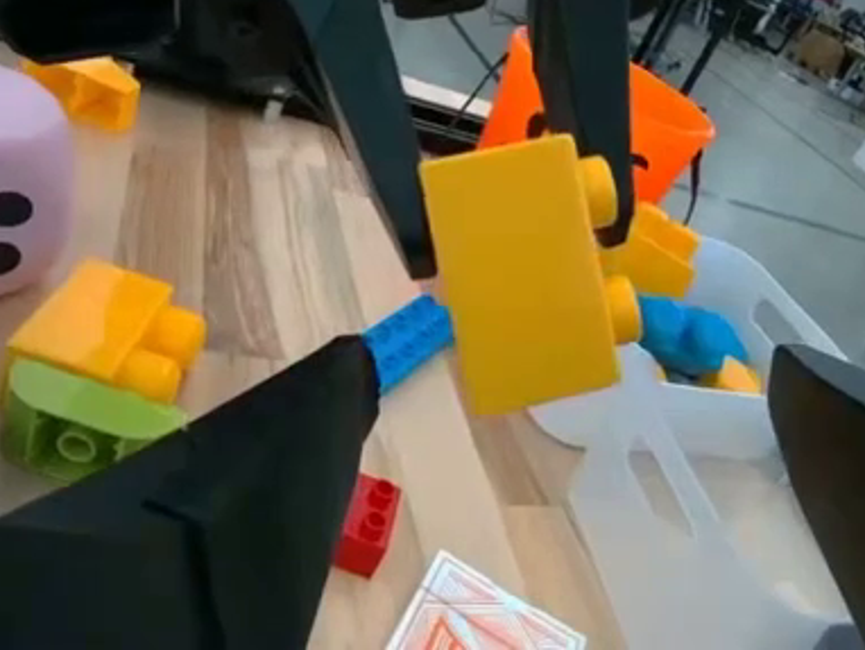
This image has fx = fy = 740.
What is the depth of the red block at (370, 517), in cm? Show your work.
Actual size ≈ 3.5 cm
Opposite edges: (355, 571), (381, 480)
Size in pixels = sqrt((381 - 355)^2 + (571 - 480)^2) = 95 px
Distance from the camera = focal length * actual size / size in pixels = 740 * 3.5 / 95 = 27.3 cm
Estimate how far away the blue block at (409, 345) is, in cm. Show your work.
Actual size ≈ 3.3 cm
Opposite edges: (389, 315), (421, 362)
Size in pixels = sqrt((421 - 389)^2 + (362 - 315)^2) = 57 px
Distance from the camera = focal length * actual size / size in pixels = 740 * 3.3 / 57 = 42.8 cm
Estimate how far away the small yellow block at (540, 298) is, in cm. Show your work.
Actual size ≈ 3.2 cm
Opposite edges: (510, 146), (560, 397)
Size in pixels = sqrt((560 - 510)^2 + (397 - 146)^2) = 256 px
Distance from the camera = focal length * actual size / size in pixels = 740 * 3.2 / 256 = 9.2 cm
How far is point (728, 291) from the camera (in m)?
0.523
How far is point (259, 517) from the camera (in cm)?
7.1
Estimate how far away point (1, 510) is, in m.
0.247
